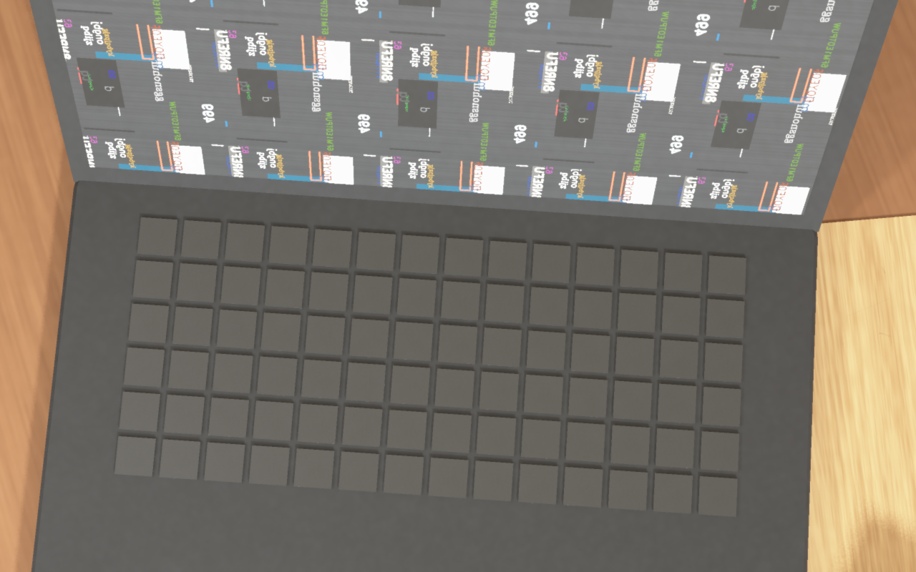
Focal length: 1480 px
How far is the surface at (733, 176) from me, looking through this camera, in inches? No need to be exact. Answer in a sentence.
The z-distance from the camera to the surface at (733, 176) is 24 inches.
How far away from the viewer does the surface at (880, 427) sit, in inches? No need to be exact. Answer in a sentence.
In this image, the depth of the surface at (880, 427) is roughly 25 inches.
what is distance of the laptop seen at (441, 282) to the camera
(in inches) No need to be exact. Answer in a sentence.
The laptop seen at (441, 282) lies at roughly 25 inches from the camera.
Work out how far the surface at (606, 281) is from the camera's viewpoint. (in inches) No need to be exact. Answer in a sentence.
Looking through the camera, the surface at (606, 281) is about 25 inches away.
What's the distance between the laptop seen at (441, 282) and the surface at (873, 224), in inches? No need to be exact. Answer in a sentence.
Between the laptop seen at (441, 282) and the surface at (873, 224), the distance is 8 inches.
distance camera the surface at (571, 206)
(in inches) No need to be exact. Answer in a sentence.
Judging by eye, the surface at (571, 206) is 25 inches from the camera.
